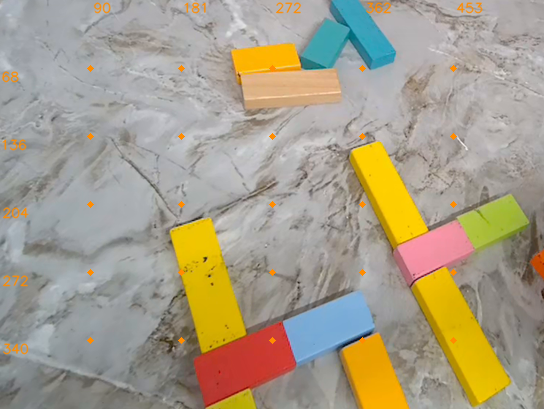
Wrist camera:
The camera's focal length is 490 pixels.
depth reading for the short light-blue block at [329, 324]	35 centimetres
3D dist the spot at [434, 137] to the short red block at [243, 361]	25 centimetres
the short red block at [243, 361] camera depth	34 centimetres
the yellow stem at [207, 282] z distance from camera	37 centimetres
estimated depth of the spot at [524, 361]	35 centimetres
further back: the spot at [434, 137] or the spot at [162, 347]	The spot at [434, 137]
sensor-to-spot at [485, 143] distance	44 centimetres
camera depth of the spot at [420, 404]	34 centimetres
